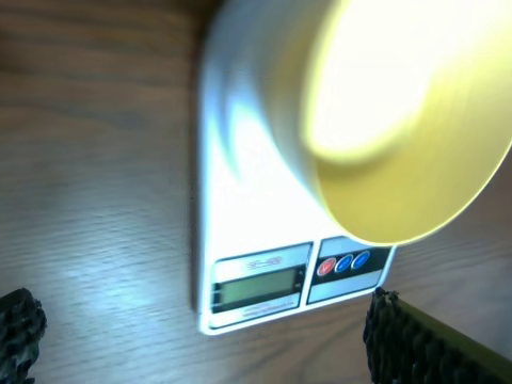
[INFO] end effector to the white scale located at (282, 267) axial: 4.1 inches
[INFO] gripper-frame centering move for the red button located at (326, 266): Right 3.2 inches / down 2.9 inches
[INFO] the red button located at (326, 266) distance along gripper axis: 4.6 inches
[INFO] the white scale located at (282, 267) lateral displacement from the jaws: Right 1.9 inches
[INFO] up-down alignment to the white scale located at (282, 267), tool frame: Down 2.6 inches
